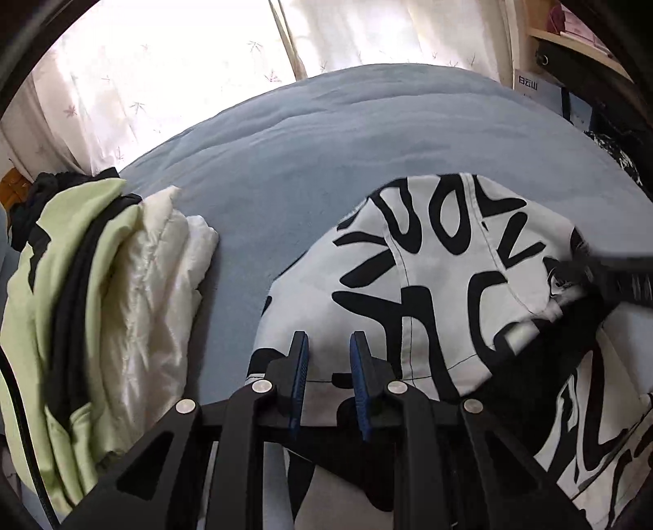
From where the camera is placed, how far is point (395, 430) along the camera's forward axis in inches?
2.54

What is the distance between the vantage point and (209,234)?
8.38 inches

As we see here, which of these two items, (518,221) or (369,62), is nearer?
(518,221)

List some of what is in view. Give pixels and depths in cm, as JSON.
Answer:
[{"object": "blue bed", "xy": [326, 155], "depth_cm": 27.6}]

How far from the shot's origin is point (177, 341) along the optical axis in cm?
15.5

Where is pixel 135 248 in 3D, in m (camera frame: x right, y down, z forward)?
(-0.139, -0.021, 0.145)

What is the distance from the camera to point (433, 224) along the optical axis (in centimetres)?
15.0

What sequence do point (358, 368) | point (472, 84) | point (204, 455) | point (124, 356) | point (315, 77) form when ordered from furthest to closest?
point (315, 77) → point (472, 84) → point (124, 356) → point (358, 368) → point (204, 455)

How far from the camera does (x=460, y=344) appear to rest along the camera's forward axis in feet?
0.380

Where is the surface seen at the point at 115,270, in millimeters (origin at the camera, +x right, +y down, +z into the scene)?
(-146, -5, 130)

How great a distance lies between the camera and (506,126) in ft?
0.845

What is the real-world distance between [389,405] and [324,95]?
571 millimetres

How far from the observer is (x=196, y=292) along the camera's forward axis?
18.9cm

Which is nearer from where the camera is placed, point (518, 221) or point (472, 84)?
point (518, 221)

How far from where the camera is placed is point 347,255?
0.491ft

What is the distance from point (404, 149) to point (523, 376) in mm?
256

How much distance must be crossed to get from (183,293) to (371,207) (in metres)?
0.154
